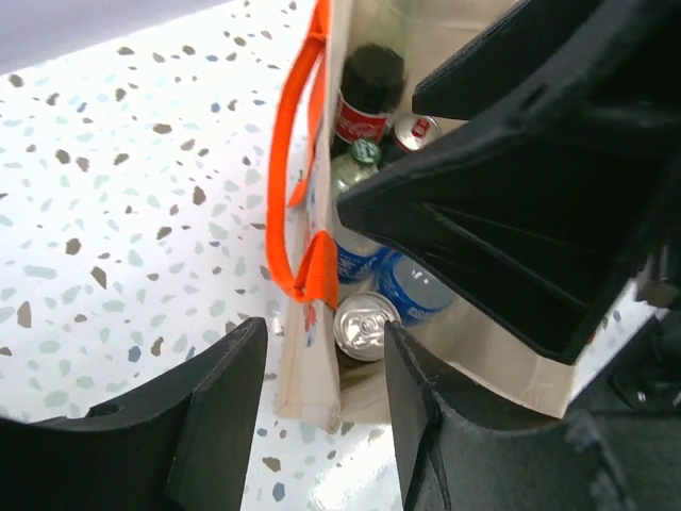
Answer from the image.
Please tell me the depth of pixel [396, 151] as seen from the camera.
41.5 cm
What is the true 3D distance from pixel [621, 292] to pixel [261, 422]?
39.4 cm
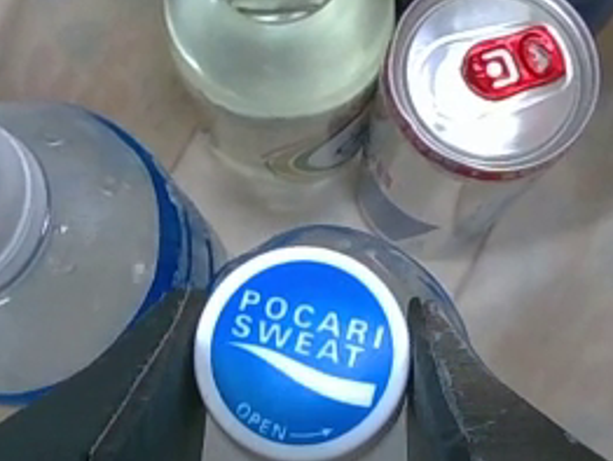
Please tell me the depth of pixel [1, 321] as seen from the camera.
15.5 cm
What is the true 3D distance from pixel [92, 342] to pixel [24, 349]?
1.1 cm
